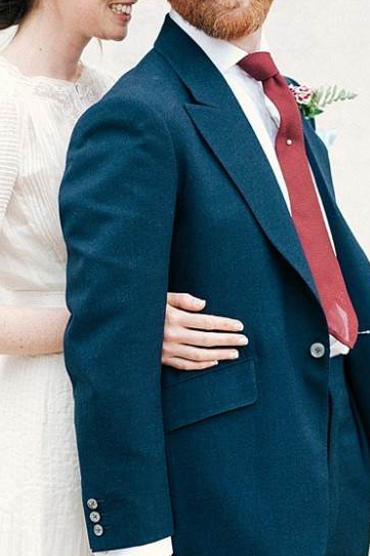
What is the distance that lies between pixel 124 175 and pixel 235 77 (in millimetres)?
355

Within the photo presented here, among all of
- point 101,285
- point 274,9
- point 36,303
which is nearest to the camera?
point 101,285

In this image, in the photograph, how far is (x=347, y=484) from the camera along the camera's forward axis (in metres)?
2.01

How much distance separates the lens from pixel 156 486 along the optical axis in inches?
68.2

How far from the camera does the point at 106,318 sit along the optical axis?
67.3 inches

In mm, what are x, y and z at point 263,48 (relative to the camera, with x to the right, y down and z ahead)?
(135, -392, 2047)

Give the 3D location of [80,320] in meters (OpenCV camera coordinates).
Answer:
(-0.15, 0.06, 1.72)

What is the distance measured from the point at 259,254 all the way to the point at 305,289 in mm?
96

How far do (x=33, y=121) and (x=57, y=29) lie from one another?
0.21 m

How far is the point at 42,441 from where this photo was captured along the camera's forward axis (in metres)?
1.97

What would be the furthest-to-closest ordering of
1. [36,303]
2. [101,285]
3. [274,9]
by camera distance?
[274,9] > [36,303] > [101,285]

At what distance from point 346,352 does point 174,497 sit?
404 mm

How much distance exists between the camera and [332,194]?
2124mm

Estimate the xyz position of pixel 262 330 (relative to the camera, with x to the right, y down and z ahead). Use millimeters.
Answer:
(117, 79, 1803)

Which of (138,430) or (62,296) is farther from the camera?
(62,296)

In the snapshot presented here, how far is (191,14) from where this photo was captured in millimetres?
1933

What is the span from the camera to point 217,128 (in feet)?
6.05

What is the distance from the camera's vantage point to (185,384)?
1803 mm

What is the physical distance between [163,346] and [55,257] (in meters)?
0.37

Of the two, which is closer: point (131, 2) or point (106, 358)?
point (106, 358)

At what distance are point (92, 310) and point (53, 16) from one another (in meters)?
0.66

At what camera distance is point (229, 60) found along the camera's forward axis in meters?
1.96

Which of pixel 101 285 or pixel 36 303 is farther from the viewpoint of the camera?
pixel 36 303
